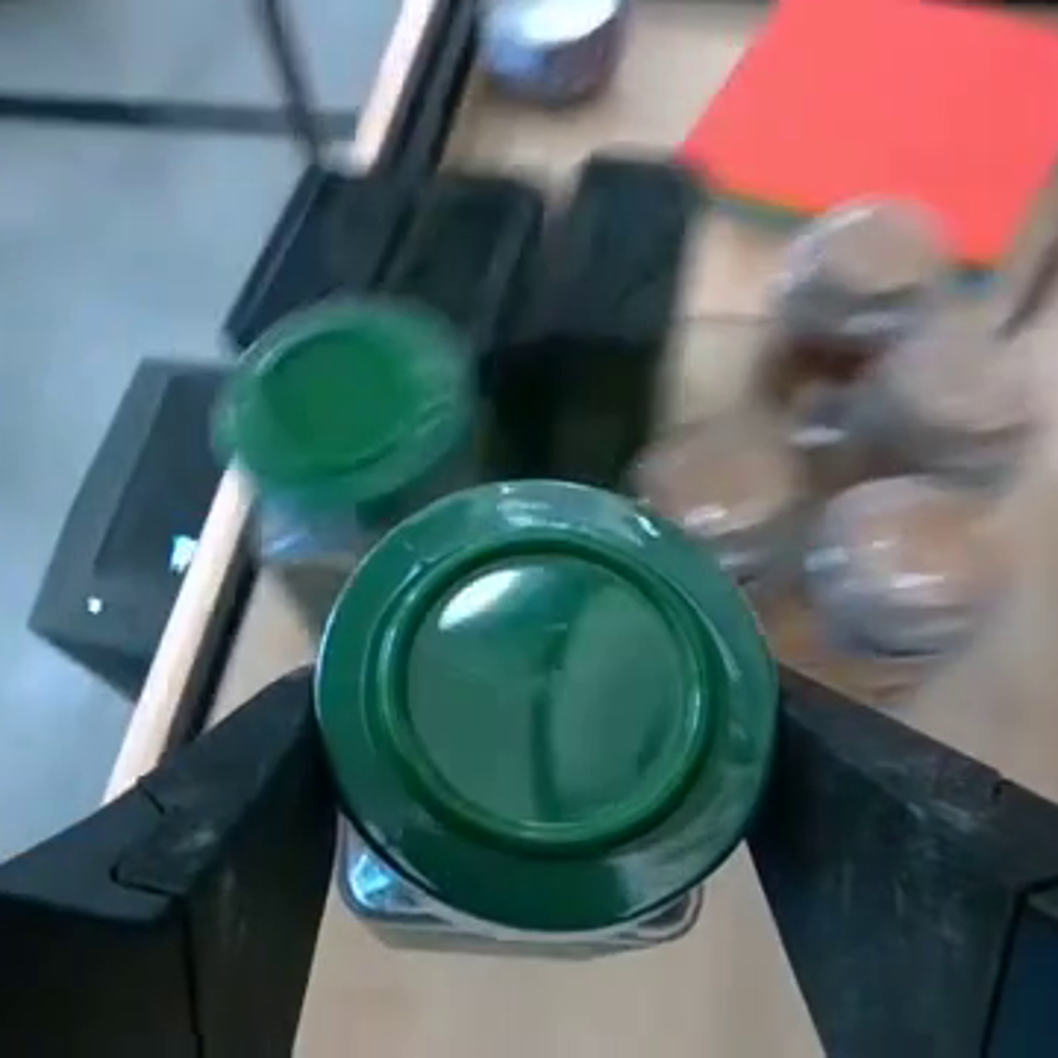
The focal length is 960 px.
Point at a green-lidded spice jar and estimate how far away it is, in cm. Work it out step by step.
Pixel: (545, 706)
Edges: (317, 674), (774, 739)
Size in the image = √((774 − 317)² + (739 − 674)²) = 462 px
Physical size ≈ 4.2 cm
Distance from the camera = focal length × physical size ÷ size in the image = 960 × 4.2 ÷ 462 = 8.7 cm
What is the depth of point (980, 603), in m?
0.19
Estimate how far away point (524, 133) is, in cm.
39.6
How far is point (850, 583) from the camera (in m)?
0.20
